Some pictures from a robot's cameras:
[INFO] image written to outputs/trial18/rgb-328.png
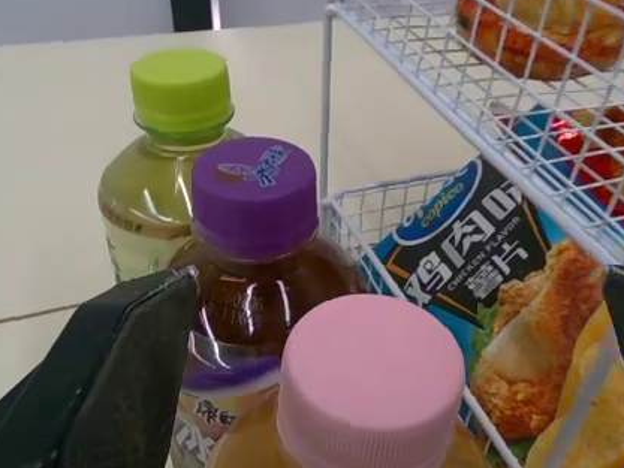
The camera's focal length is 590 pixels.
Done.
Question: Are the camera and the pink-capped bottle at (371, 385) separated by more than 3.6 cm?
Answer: yes

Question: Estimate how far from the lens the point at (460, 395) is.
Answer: 8.9 cm.

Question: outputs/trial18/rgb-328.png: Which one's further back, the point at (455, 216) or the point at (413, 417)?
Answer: the point at (455, 216)

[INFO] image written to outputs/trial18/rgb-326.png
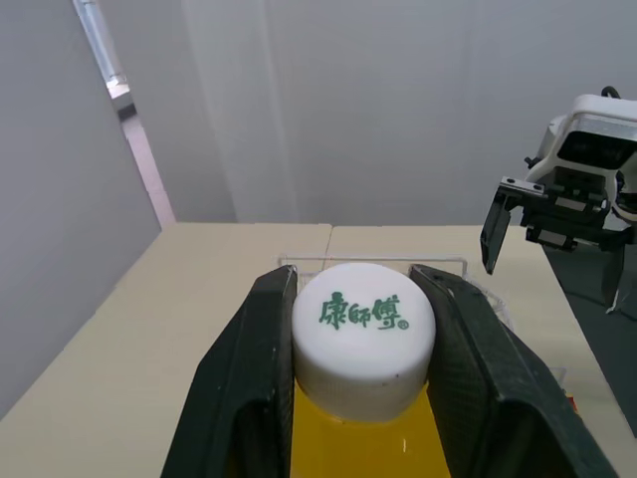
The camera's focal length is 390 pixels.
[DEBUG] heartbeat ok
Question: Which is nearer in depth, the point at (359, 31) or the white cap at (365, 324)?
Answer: That would be the white cap at (365, 324).

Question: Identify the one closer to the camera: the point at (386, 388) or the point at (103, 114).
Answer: It looks like the point at (386, 388) is nearer.

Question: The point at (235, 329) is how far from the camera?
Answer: Depth: 6.8 cm.

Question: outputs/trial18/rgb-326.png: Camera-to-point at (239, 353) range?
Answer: I'd estimate 6.4 cm.

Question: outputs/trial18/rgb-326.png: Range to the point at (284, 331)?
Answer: Somewhere near 7.1 cm.

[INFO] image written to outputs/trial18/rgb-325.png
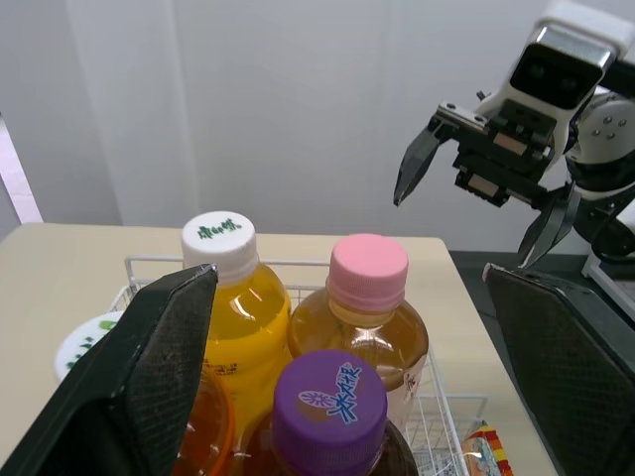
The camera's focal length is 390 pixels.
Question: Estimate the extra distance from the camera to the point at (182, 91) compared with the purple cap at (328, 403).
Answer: It's 82.3 cm deeper.

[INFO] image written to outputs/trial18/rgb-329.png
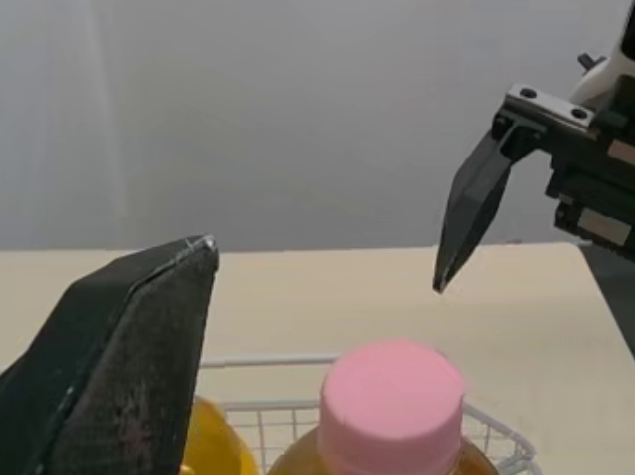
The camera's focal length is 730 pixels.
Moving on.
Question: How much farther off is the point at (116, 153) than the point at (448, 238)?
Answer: My estimate is 85.6 cm.

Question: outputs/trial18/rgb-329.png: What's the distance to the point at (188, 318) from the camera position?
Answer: Estimated at 9.1 cm.

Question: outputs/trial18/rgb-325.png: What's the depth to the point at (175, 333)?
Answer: About 7.2 cm.

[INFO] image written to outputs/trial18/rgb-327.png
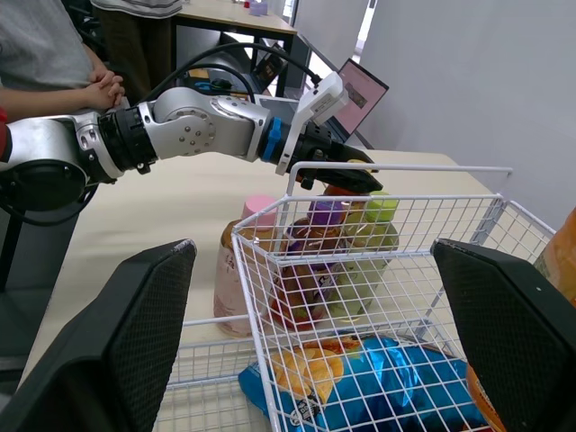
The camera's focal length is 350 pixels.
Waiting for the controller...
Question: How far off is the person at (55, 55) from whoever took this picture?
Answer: Approximately 90.2 cm.

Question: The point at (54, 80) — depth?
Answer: 90.6 cm from the camera.

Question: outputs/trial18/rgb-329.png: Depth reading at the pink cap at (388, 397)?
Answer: Estimated at 15.9 cm.

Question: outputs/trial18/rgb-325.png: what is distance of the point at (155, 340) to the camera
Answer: 6.4 cm from the camera.

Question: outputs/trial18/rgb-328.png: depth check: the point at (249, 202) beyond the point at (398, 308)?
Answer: yes

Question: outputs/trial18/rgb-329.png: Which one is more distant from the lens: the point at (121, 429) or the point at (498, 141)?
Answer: The point at (498, 141) is further away.

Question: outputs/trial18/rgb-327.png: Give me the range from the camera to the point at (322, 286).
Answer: I'd estimate 33.3 cm.

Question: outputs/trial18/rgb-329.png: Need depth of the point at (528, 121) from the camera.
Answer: Depth: 23.6 cm.

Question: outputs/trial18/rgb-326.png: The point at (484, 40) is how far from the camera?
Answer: 81.4 cm from the camera.

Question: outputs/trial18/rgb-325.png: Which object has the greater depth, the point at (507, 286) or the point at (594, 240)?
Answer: The more distant is the point at (594, 240).

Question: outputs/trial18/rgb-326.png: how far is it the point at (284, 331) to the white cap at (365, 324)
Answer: Approximately 1.7 cm.

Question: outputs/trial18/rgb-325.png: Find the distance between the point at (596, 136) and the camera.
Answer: It's about 27.0 cm away.

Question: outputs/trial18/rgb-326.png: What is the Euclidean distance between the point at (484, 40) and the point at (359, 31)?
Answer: ~26.2 cm

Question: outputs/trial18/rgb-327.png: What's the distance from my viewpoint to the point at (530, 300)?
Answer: The point at (530, 300) sits about 6.5 cm away.

